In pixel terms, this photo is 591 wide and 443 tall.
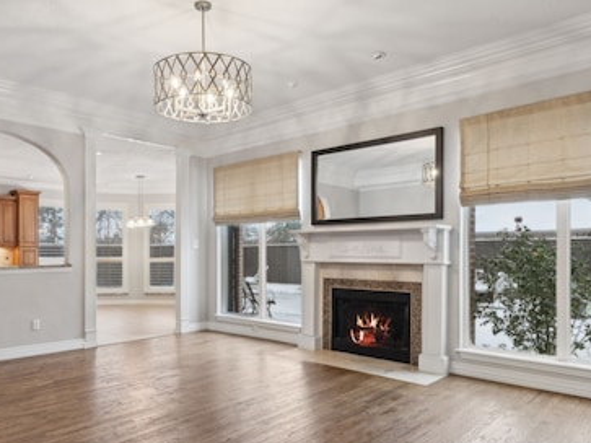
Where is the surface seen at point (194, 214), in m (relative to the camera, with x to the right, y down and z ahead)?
(-1.48, -0.10, 6.95)

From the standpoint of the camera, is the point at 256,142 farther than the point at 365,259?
Yes

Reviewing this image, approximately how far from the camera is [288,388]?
407 centimetres

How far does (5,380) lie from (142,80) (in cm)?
316

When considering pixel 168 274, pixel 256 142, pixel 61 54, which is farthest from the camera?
pixel 168 274

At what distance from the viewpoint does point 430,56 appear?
4624 millimetres

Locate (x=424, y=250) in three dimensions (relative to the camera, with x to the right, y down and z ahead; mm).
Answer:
(1220, 292, 4883)

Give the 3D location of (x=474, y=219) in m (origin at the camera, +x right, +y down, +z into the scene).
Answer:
(1.67, -0.01, 4.85)

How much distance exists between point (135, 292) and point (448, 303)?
27.3ft

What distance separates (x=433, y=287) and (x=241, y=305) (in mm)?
2983

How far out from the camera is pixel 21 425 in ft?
9.76

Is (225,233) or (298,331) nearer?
(298,331)

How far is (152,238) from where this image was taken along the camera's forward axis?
11393 millimetres

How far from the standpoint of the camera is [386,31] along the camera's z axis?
161 inches

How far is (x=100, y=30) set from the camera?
3780mm

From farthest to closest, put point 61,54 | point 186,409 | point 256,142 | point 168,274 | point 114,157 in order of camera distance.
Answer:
1. point 168,274
2. point 114,157
3. point 256,142
4. point 61,54
5. point 186,409

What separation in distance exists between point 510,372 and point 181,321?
4172 mm

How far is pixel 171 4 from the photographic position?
3.45 m

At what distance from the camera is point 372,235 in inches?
208

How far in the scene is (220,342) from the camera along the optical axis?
6023mm

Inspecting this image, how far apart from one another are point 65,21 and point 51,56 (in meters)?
0.75

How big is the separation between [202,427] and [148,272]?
8.73 meters

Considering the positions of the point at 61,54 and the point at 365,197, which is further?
the point at 365,197
